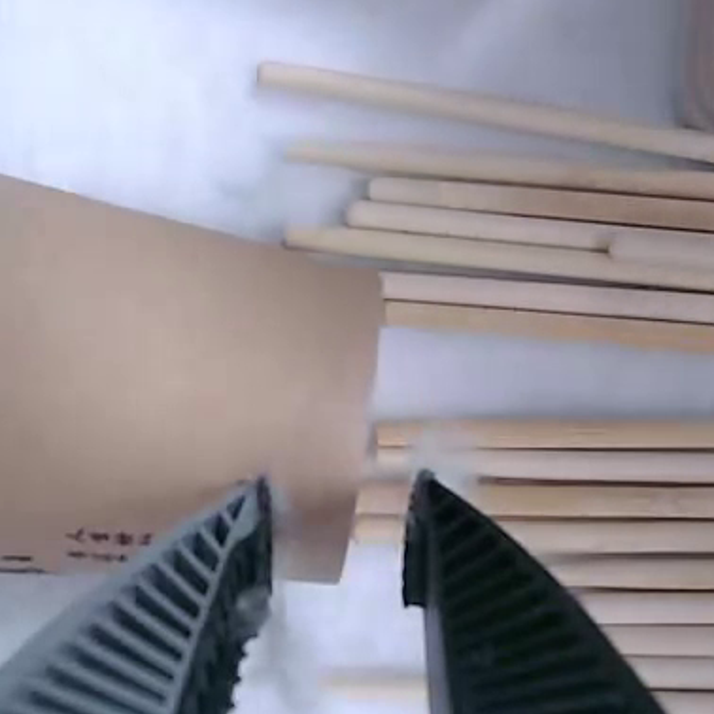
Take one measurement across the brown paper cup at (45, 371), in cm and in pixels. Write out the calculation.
Physical size ≈ 6.4 cm
Edges: (42, 570), (49, 190)
Size in the image = √((49 - 42)² + (570 - 190)²) = 380 px
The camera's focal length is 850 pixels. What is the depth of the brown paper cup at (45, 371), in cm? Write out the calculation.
Depth = focal length × physical size / size in the image = 850 × 6.4 / 380 = 14.3 cm
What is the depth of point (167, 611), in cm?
10.1
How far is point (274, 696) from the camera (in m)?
0.169
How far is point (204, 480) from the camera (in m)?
0.137
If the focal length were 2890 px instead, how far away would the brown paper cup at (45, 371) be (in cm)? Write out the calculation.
Depth = focal length × physical size / size in the image = 2890 × 6.4 / 380 = 48.7 cm
